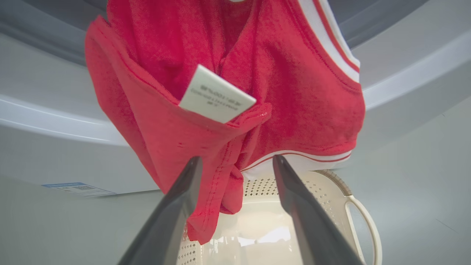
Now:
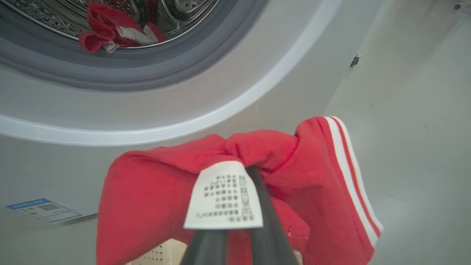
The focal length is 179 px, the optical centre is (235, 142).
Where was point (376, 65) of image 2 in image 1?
hidden
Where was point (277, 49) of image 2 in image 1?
[393, 45]
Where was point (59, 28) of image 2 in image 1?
out of view
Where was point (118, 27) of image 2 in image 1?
out of view
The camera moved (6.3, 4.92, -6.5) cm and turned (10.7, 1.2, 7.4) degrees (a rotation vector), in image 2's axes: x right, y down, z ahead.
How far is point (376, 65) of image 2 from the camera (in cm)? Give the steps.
In image 1: hidden, so can't triangulate
Estimated depth ≈ 89.8 cm
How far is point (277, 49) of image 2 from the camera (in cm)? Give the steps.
In image 1: (393, 45)
Lens distortion: too large to triangulate
Estimated depth ≈ 21.9 cm
